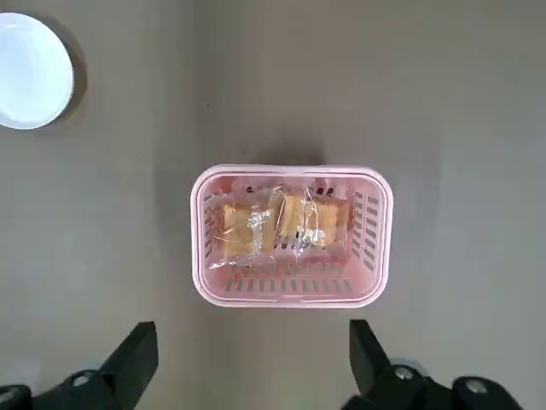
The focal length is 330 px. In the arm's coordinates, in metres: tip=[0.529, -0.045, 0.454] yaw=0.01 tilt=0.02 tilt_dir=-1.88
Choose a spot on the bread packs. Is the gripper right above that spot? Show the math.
Bread packs: pixel (273, 225)
Going straight down, the gripper lands at: (270, 212)
Gap right in the image ≈ 0.004 m
Gap up in the image ≈ -0.020 m
Image right, in the arm's axes = (cos(yaw), sin(yaw)) = (cos(0.01), sin(0.01)) = (1.000, 0.010)
Image up, in the arm's axes = (-sin(yaw), cos(yaw)) = (-0.010, 1.000)
Move = gap right · image right + gap up · image up = 0.004 · (1.000, 0.010) + (-0.020) · (-0.010, 1.000) = (0.004, -0.020) m
Goal = tip + move = (0.529, -0.045) + (0.004, -0.020) = (0.533, -0.065) m
Distance to move = √(0.004² + (-0.020)²) = 0.02040 m
Lined up (within 0.02 m)? 0.02040 ≥ 0.02, so no
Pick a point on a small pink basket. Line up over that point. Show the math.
Small pink basket: pixel (294, 286)
Going straight down, the gripper lands at: (270, 212)
Gap right in the image ≈ 0.036 m
Gap up in the image ≈ -0.120 m
Image right, in the arm's axes = (cos(yaw), sin(yaw)) = (cos(0.01), sin(0.01)) = (1.000, 0.010)
Image up, in the arm's axes = (-sin(yaw), cos(yaw)) = (-0.010, 1.000)
Move = gap right · image right + gap up · image up = 0.036 · (1.000, 0.010) + (-0.120) · (-0.010, 1.000) = (0.037, -0.120) m
Goal = tip + move = (0.529, -0.045) + (0.037, -0.120) = (0.566, -0.165) m
Distance to move = √(0.037² + (-0.120)²) = 0.126 m
Already lined up (within 0.02 m)? 0.126 ≥ 0.02, so no
